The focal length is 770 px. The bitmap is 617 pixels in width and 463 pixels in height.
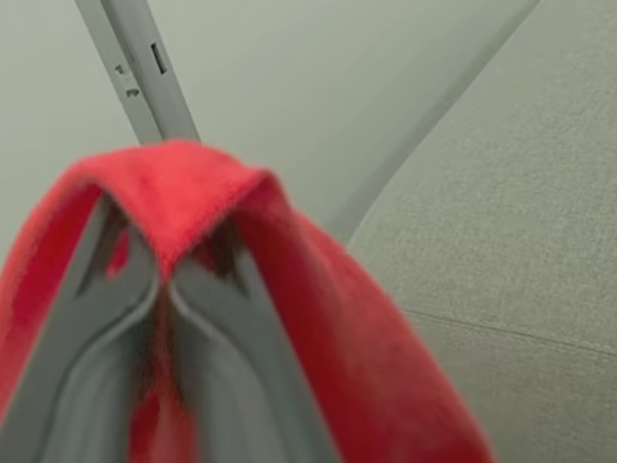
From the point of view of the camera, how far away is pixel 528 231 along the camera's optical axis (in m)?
0.600

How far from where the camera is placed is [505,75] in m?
0.800

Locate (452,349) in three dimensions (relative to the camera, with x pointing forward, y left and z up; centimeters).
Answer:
(58.5, -9.8, -8.2)

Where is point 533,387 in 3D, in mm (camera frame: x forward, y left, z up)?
(553, -143, -100)

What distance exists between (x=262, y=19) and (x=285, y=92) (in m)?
0.100

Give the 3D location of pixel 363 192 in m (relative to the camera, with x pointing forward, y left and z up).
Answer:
(1.115, -0.075, 0.057)

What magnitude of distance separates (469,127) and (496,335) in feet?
0.776

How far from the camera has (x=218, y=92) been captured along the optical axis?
85.7cm

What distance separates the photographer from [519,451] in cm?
57.0

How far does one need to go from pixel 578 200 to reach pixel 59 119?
0.441 metres

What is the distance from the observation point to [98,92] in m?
0.727

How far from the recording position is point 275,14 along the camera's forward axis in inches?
35.90

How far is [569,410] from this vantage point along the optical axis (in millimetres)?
541

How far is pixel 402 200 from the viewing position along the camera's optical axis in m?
0.686

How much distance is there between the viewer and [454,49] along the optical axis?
1.265 metres
